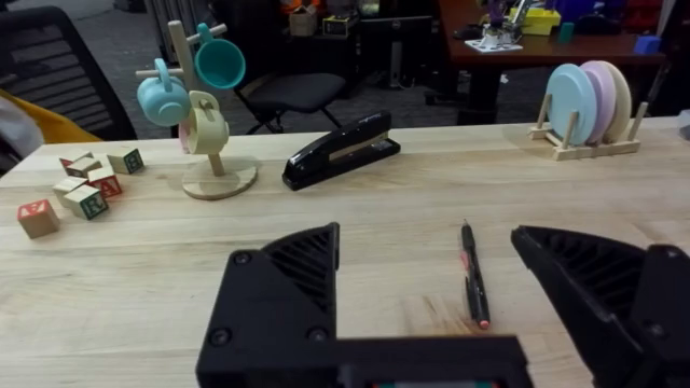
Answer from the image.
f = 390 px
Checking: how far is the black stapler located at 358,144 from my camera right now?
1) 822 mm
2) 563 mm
2
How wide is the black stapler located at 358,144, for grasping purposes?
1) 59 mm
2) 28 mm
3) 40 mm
1
